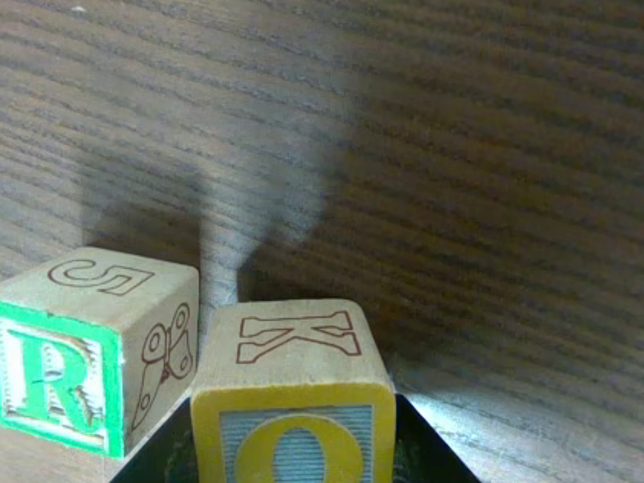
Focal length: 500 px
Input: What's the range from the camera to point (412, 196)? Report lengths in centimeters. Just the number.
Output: 9.2
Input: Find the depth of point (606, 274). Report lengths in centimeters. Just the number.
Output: 8.9
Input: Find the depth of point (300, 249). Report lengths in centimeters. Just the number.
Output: 10.0
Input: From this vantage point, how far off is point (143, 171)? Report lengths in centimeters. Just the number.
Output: 10.2
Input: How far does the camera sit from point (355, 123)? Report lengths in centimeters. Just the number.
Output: 9.0
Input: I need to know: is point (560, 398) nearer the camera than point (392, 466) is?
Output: no
